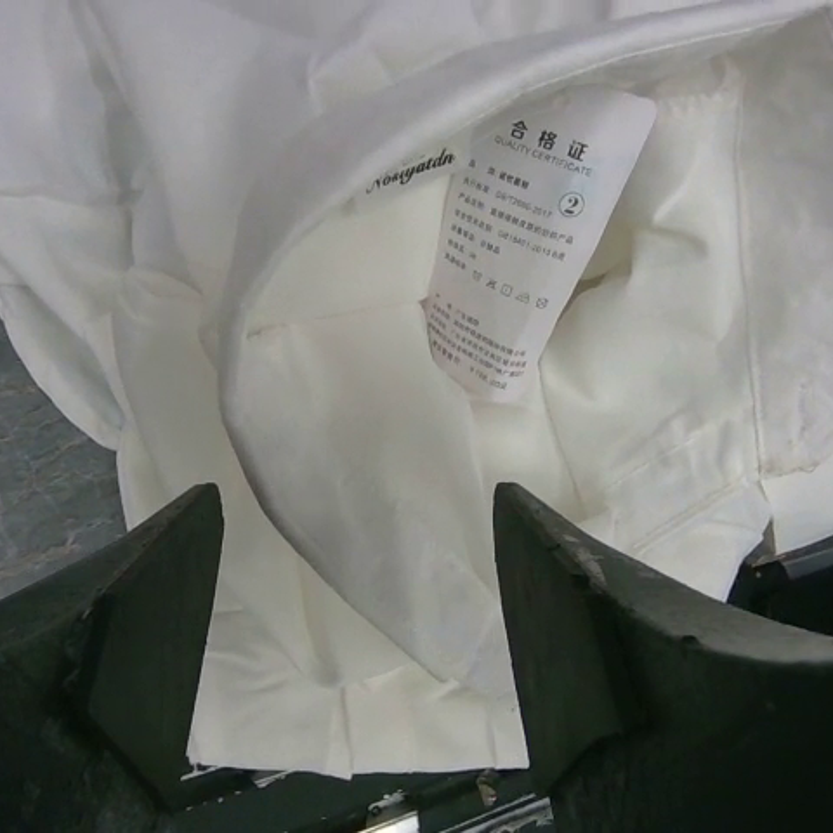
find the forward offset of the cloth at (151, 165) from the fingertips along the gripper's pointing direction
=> Approximately 114 millimetres.
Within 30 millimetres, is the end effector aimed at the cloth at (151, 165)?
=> No.
